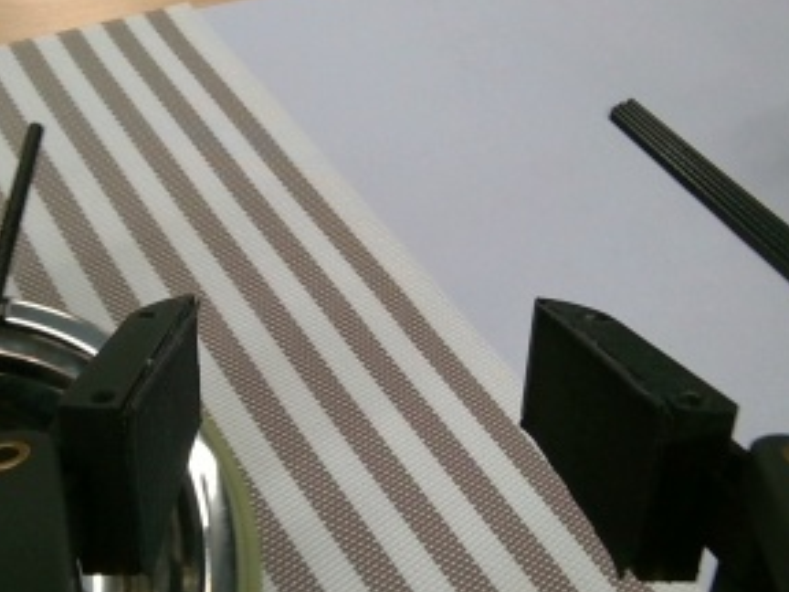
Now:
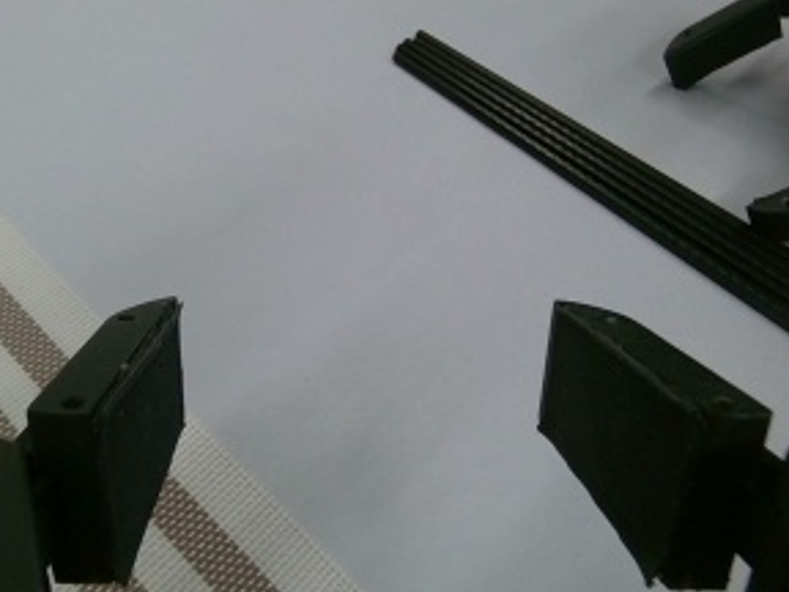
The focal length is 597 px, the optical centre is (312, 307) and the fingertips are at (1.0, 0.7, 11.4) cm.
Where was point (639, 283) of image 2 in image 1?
[782, 327]
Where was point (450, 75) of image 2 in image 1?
[652, 136]
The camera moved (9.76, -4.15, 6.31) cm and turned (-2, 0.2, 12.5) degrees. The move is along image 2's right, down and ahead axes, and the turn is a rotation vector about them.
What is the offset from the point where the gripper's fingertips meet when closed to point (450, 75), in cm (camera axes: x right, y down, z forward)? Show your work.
In image 1: (652, 136)
Lens distortion: small
Without the rotation = (652, 136) rotated by (2, -0.2, -12.5) degrees = (606, 43)
Shift in x = 606 - 450 = 156 px
Pixels from centre = 606 - 312 = 294 px
Depth = (focal length × move right - pixels from centre × move ahead) / shift = (597 × 9.76 - 294 × 6.31) / 156 = (5826.72 - 1855.14) / 156 = 3971.58 / 156 = 25.5 cm
Right of the camera = (x - centre x) × depth / focal length = (450 - 312) × 25.5 / 597 = 5.9 cm
Down from the camera = (y - centre y) × depth / focal length = (75 - 307) × 25.5 / 597 = -9.9 cm
From the fingertips = (right, down, depth) - fingertips = (5.9, -9.9, 25.5) - (1.0, 0.7, 11.4) = (4.9, -10.6, 14.1) cm
If I closed now, would that point be between the fingertips? no
